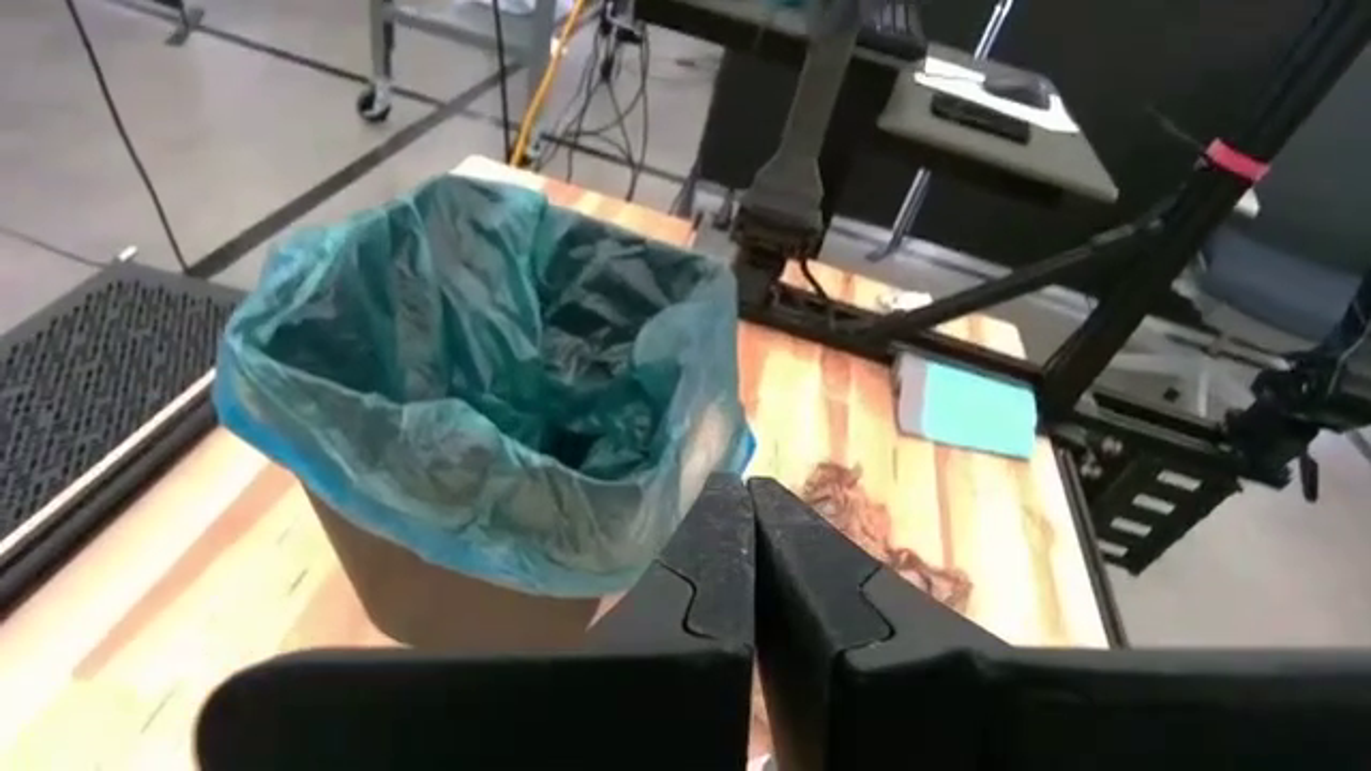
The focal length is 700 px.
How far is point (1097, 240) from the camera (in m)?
0.670
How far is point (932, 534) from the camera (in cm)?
61.5
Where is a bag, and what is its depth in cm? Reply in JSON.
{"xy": [478, 352], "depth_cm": 40.5}
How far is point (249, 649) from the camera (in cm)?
41.3
